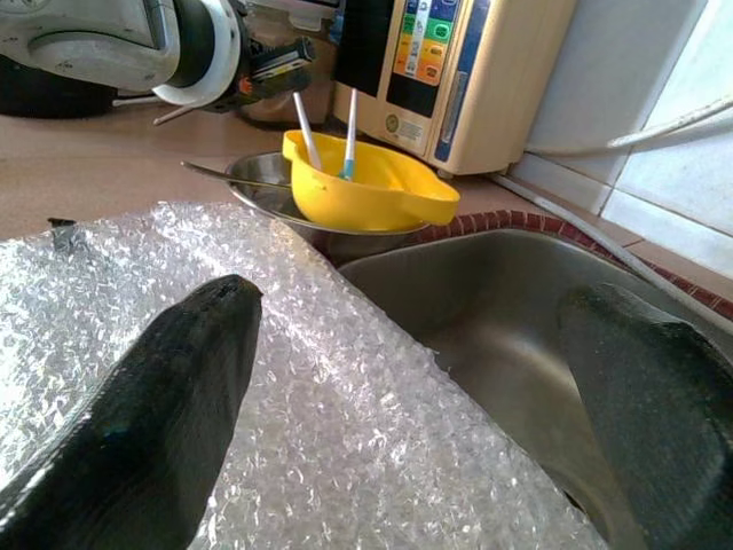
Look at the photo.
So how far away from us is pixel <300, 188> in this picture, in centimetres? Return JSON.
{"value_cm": 31.8}
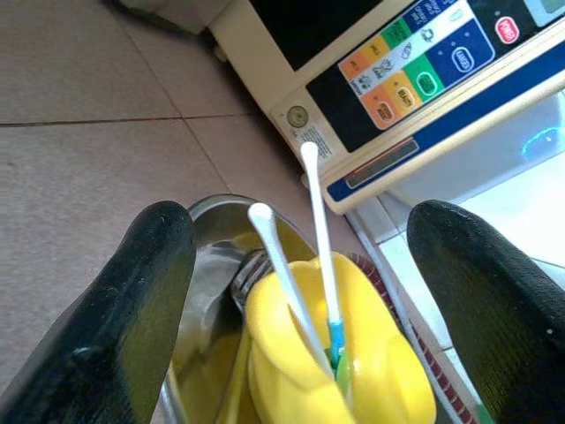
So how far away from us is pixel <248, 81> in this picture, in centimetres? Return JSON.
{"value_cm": 31.7}
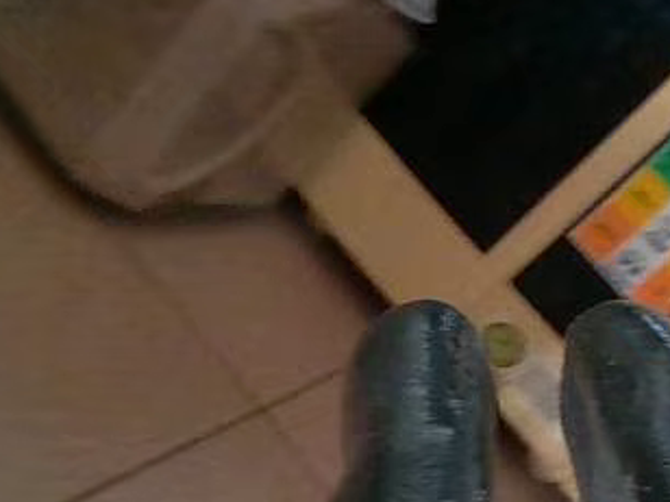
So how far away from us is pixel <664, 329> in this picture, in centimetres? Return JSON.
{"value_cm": 8.9}
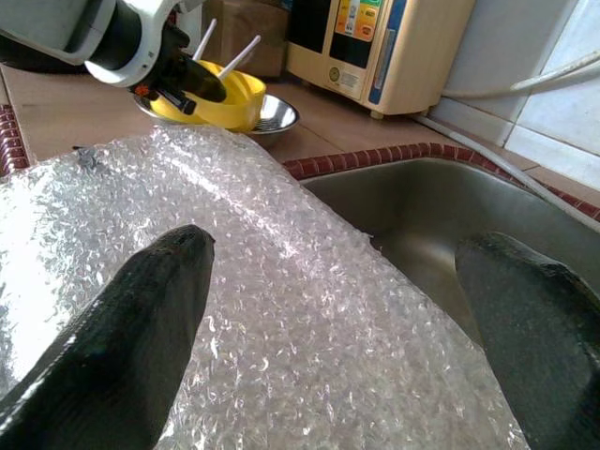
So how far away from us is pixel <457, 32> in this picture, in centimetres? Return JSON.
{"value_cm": 51.2}
